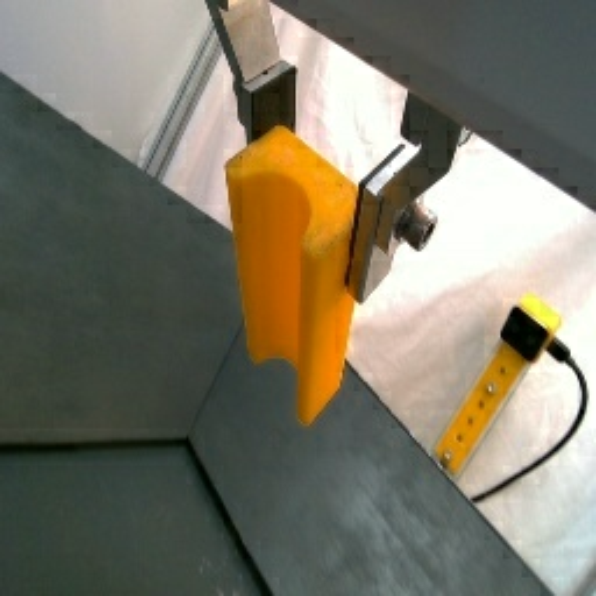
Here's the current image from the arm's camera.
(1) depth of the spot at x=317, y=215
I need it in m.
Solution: about 0.118 meters
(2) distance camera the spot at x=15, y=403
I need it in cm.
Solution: about 26.3 centimeters
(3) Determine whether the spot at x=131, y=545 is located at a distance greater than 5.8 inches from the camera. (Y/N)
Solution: Y
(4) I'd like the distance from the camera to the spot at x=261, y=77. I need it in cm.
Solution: about 12.9 centimeters
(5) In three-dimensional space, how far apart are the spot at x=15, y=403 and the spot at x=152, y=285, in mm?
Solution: about 145 millimeters
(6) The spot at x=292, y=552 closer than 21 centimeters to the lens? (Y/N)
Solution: N
